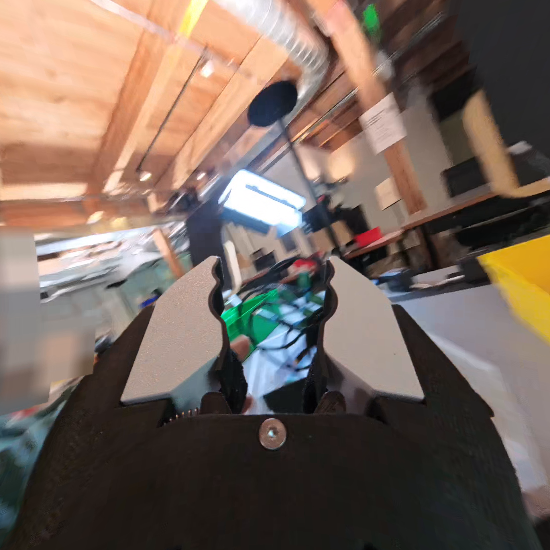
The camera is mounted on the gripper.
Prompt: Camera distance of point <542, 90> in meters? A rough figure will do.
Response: 0.40 m

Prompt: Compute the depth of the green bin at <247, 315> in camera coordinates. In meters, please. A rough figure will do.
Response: 0.62 m

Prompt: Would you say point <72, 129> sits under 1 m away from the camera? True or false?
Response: False

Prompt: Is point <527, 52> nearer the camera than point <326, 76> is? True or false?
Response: True

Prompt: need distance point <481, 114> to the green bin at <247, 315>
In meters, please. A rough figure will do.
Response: 0.66 m

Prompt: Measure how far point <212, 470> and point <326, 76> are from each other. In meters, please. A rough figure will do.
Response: 4.85 m

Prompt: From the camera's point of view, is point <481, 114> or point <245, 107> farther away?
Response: Point <245, 107>

